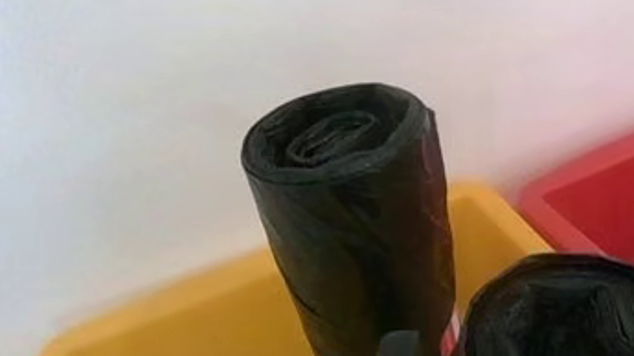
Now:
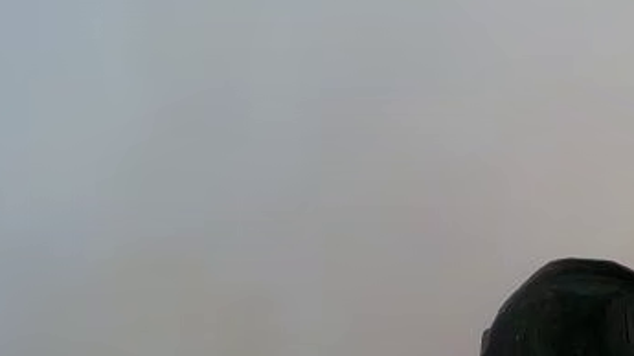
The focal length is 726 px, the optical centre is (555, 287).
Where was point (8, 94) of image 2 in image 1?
out of view
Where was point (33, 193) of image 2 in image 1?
out of view
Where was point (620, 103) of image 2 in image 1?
out of view
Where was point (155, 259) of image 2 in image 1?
out of view
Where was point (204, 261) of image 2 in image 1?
out of view
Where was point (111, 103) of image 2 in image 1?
out of view
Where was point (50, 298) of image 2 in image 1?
out of view
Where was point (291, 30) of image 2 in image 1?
out of view
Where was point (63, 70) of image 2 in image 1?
out of view
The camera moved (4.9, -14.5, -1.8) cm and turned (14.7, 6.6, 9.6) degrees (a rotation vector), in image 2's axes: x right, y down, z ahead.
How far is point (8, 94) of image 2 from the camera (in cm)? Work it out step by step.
In image 1: out of view, so can't triangulate
Estimated depth ≈ 19.7 cm
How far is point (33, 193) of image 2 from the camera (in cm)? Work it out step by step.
In image 1: out of view, so can't triangulate
Estimated depth ≈ 20.5 cm
